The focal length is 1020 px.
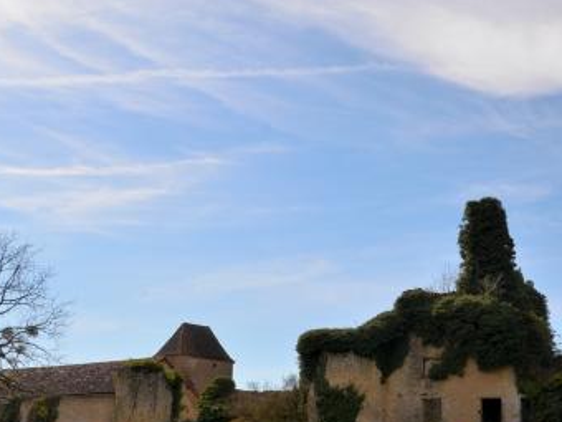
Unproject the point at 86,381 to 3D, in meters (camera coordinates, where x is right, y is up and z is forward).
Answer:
(-9.30, -8.21, 50.05)

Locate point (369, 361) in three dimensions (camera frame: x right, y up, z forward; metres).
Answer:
(3.45, -5.89, 39.69)

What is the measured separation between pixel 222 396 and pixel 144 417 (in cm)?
316

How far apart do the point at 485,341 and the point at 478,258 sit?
17.2 ft

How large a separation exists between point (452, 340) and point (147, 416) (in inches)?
493

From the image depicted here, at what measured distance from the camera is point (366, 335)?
3973 cm

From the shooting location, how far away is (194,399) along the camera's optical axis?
43.5 meters

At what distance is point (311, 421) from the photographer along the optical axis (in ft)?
131

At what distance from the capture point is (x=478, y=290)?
41621 mm

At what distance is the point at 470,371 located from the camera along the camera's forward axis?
125 feet

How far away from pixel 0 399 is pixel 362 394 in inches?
807

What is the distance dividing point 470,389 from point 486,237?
24.0 ft

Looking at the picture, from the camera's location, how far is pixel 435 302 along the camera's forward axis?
39.6 metres

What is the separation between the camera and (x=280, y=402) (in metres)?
40.0

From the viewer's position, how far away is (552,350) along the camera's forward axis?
38147 millimetres

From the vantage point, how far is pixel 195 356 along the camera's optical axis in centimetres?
4925

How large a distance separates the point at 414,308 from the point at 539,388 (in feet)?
19.8

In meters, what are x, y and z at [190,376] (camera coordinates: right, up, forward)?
(-4.23, -7.82, 48.67)
